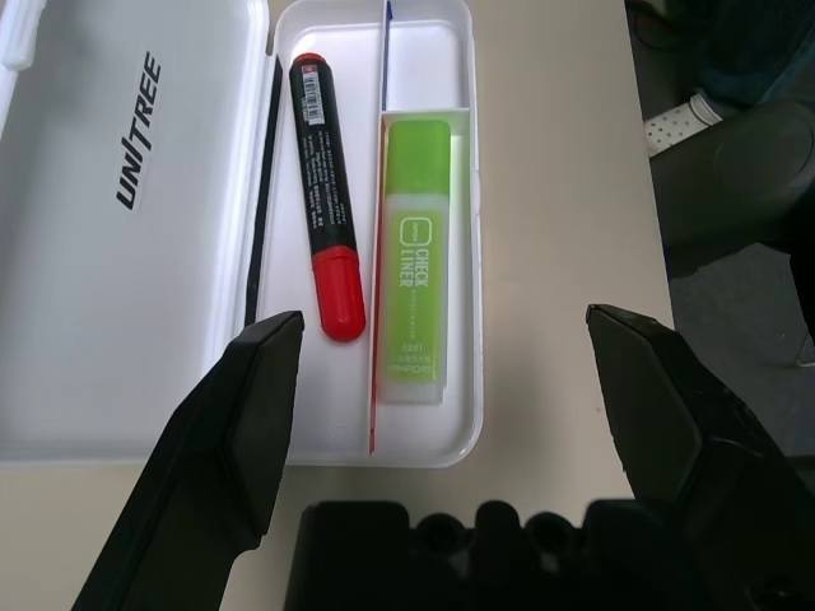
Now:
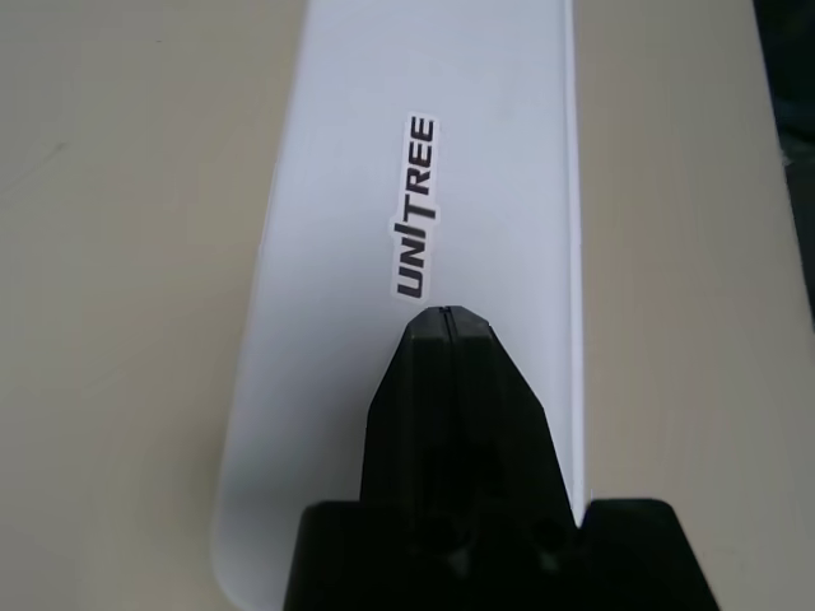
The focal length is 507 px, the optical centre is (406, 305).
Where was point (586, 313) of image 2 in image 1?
[492, 251]
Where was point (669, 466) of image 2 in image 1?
[553, 355]
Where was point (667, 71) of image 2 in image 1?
[550, 64]
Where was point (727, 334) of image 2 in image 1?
[594, 258]
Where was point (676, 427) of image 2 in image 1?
[558, 327]
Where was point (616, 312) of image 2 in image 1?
[514, 249]
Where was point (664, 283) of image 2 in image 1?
[548, 225]
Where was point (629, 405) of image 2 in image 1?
[524, 314]
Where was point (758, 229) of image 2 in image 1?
[617, 181]
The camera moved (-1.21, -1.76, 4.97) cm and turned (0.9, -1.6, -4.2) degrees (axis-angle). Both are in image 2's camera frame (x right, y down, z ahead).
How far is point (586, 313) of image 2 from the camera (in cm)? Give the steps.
Same point in image 1: (492, 251)
Lens distortion: small
Corrected for the turn = (492, 251) rotated by (-0.9, 1.6, 4.2) degrees = (510, 266)
Shift in x = 510 − 586 = -76 px
Pixels from centre = 510 − 406 = 104 px
Depth = (focal length × move right − pixels from centre × move ahead) ÷ shift = (507 × (-1.21) − 104 × 4.97) ÷ (-76) = (-613.47 − 516.88) ÷ (-76) = -1130.35 ÷ (-76) = 14.9 cm
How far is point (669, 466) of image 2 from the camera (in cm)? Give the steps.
Same point in image 1: (553, 355)
Lens distortion: small
Corrected for the turn = (553, 355) rotated by (-0.9, 1.6, 4.2) degrees = (564, 375)
Shift in x = 564 − 669 = -105 px
Pixels from centre = 564 − 406 = 158 px
Depth = (focal length × move right − pixels from centre × move ahead) ÷ shift = (507 × (-1.21) − 158 × 4.97) ÷ (-105) = (-613.47 − 785.26) ÷ (-105) = -1398.73 ÷ (-105) = 13.3 cm
